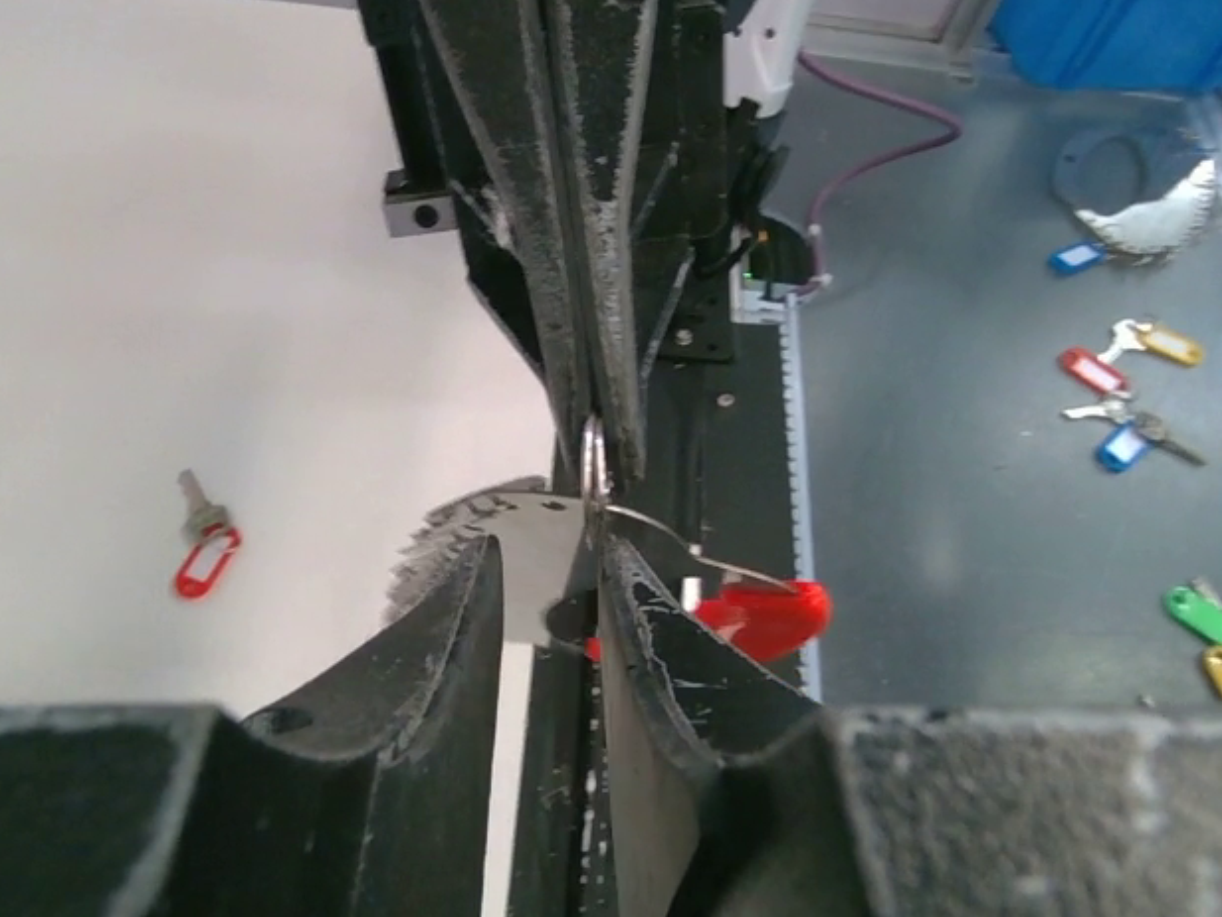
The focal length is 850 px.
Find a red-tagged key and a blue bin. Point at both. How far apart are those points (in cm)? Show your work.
Red-tagged key: pixel (1080, 363), depth ≈ 60.4 cm
Blue bin: pixel (1098, 30), depth ≈ 69.6 cm
Offset in the image plane ≈ 29.4 cm
Depth offset = 69.6 - 60.4 = 9.2 cm
Distance = sqrt(offset in the image plane^2 + depth offset^2) = sqrt(29.4^2 + 9.2^2) = 30.8 cm
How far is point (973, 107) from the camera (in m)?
0.739
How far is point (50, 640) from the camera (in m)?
0.465
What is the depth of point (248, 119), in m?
0.671
